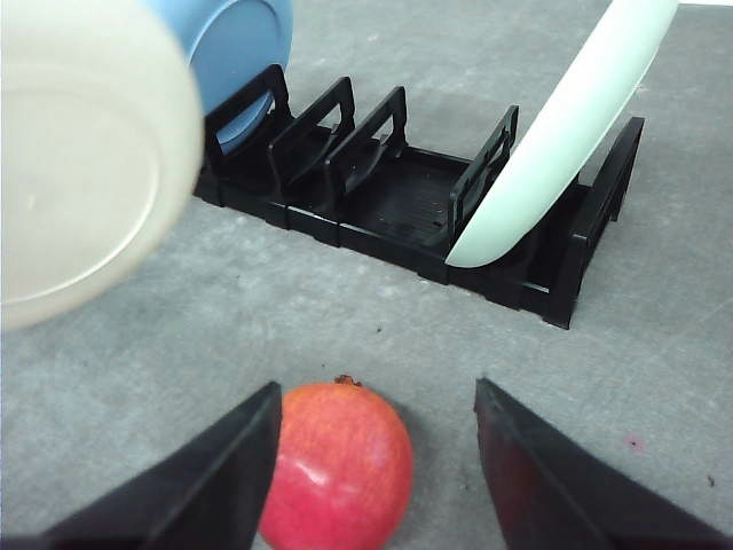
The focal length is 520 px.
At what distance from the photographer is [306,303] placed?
366 millimetres

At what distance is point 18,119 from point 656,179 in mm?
409

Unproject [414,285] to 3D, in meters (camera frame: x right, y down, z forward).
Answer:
(0.026, 0.009, 0.363)

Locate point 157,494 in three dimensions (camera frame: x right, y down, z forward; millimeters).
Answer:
(-32, 33, 77)

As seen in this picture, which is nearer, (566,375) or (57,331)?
(566,375)

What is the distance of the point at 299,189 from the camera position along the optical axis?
1.389ft

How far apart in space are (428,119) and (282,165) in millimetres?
176

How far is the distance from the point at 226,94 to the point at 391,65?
0.753 ft

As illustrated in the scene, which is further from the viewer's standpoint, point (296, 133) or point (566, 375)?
point (296, 133)

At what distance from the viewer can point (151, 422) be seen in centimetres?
32.1

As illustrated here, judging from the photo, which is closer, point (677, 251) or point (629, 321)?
point (629, 321)

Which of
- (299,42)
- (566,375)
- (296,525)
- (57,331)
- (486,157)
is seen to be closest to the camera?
(296,525)

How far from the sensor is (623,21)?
0.202 metres

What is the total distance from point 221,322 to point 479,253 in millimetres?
193

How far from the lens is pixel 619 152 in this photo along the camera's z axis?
0.309 meters

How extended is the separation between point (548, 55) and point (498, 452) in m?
0.536

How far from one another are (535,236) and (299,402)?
155 millimetres

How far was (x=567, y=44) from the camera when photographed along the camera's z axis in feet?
1.811

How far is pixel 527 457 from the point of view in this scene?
8.9 centimetres

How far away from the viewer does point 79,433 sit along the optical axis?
322 mm

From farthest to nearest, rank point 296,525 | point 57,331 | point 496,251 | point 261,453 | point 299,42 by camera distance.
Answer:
point 299,42, point 57,331, point 496,251, point 296,525, point 261,453

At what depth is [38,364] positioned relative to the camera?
14.31 inches

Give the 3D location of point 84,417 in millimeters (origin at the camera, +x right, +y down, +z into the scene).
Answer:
(-185, 91, 329)
